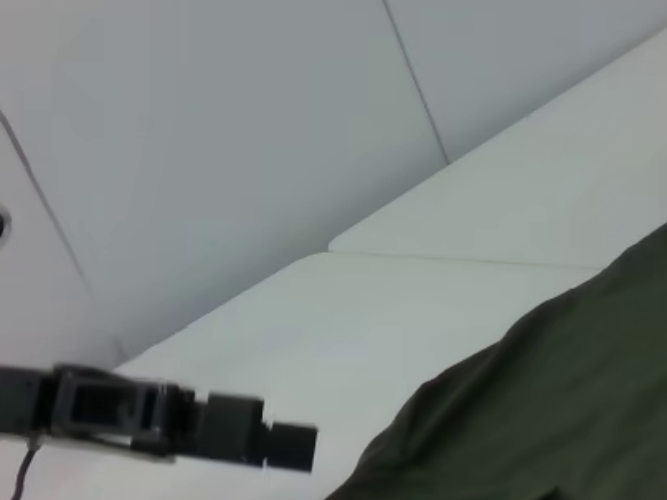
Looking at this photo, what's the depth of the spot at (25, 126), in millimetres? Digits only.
867
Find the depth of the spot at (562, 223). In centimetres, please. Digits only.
73.7
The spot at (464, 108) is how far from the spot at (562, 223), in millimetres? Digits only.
358
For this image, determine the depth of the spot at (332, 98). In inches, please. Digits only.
39.2
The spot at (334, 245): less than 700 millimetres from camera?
No
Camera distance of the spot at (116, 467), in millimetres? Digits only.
666
